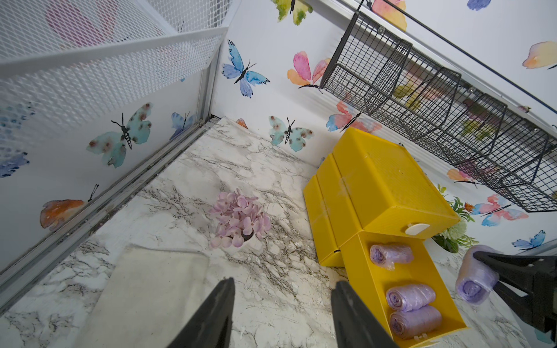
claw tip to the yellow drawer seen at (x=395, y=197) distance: 28.2 cm.
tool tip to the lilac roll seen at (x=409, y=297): 36.3 cm.
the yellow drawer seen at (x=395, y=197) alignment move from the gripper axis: 18.2 cm right / 7.9 cm down.
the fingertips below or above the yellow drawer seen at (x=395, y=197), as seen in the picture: Below.
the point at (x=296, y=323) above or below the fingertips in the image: Below.
